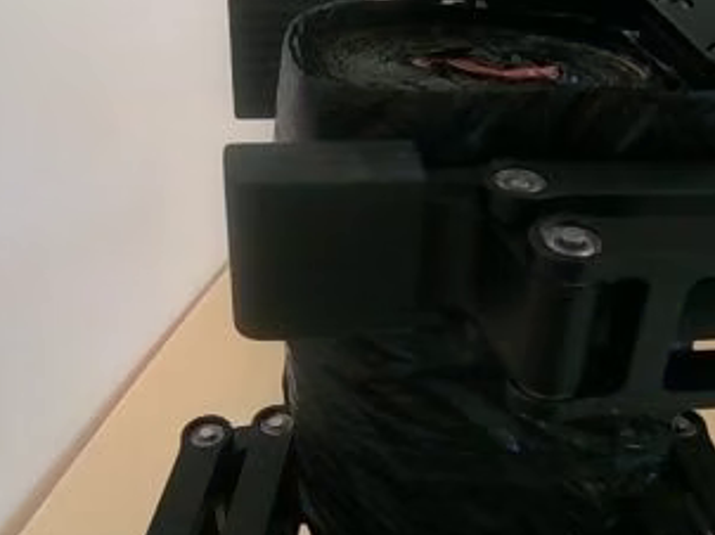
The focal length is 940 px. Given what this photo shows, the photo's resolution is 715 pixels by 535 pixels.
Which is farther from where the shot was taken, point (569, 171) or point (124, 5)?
point (124, 5)

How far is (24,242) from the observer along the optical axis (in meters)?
0.299

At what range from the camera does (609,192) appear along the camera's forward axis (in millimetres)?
96

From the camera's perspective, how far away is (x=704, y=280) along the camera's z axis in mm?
95

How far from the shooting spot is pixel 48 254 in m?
0.313

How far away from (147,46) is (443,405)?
0.255m

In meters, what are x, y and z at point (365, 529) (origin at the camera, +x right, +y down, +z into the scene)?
(0.001, 0.036, 0.130)

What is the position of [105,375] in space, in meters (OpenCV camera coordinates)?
(-0.097, 0.042, 0.365)

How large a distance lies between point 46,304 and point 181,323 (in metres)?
0.097

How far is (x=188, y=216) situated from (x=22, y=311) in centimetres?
10.9

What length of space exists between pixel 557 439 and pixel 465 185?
0.041 m

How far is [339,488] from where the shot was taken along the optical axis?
13.1 cm

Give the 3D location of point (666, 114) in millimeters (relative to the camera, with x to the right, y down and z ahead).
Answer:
(35, -17, 102)

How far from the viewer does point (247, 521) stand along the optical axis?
134 mm

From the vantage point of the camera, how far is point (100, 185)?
0.331 m

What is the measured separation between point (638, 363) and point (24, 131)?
23.3cm

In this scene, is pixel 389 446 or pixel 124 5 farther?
pixel 124 5

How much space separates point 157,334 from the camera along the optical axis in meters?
0.399

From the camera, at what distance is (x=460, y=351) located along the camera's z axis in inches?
4.47

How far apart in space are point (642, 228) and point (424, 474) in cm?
4.7
